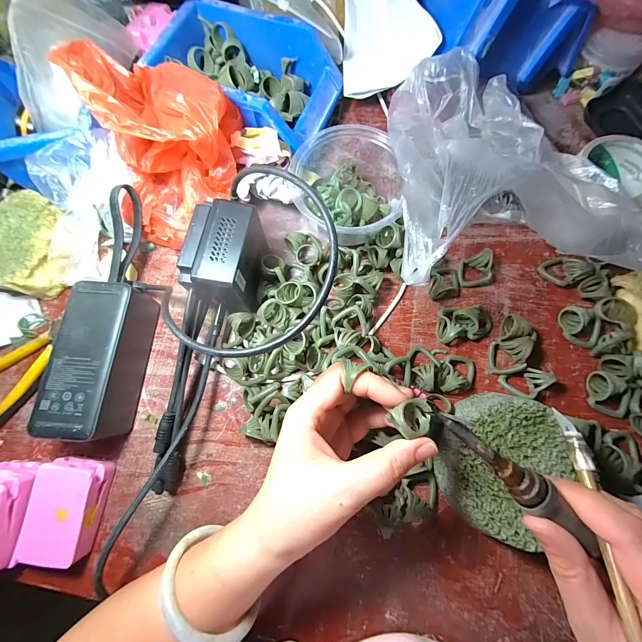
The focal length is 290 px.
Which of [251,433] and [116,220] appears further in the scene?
[116,220]

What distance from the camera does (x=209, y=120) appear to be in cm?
23.3

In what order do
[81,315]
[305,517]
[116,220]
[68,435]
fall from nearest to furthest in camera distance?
[305,517] < [68,435] < [81,315] < [116,220]

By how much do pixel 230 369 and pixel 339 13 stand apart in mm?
425

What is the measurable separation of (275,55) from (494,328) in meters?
0.38

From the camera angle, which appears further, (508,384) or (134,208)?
(134,208)

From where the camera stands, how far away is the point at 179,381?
245mm

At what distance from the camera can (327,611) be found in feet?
0.76

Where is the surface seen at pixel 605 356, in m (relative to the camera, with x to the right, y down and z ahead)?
(0.257, 0.032, 0.263)

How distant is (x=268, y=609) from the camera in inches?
9.66

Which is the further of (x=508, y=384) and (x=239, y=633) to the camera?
(x=508, y=384)

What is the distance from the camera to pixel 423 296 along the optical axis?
0.971 feet

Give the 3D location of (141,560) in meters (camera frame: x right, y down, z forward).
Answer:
(-0.148, 0.198, 0.240)

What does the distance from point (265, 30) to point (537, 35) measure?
279 millimetres

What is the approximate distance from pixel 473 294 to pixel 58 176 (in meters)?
0.42

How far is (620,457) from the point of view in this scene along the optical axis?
0.783 ft

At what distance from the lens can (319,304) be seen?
0.543 feet

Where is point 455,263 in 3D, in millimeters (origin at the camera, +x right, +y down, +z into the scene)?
(141, -60, 305)

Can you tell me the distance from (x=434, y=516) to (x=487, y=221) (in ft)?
0.95

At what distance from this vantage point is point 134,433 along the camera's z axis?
26.8cm

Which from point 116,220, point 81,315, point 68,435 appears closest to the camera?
point 68,435

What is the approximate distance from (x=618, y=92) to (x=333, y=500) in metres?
0.51

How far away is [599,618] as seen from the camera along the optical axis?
15.0 centimetres
